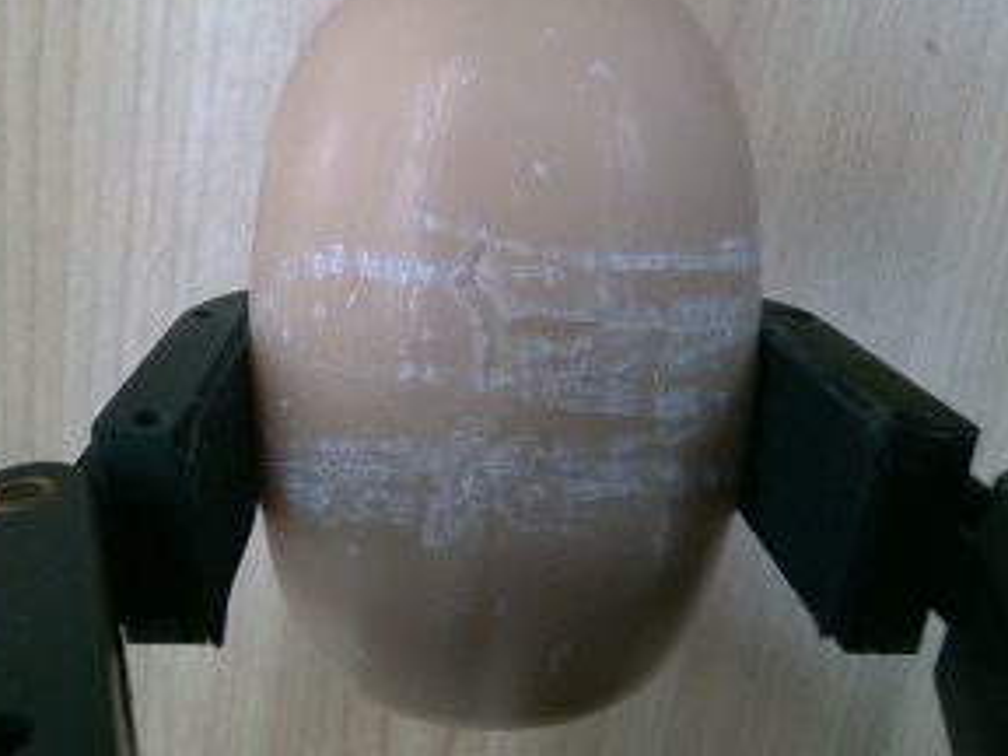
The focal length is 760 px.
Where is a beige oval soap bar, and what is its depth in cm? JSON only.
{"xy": [505, 337], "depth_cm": 6.9}
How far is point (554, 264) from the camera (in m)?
0.068
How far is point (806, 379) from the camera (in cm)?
7.5
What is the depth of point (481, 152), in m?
0.068
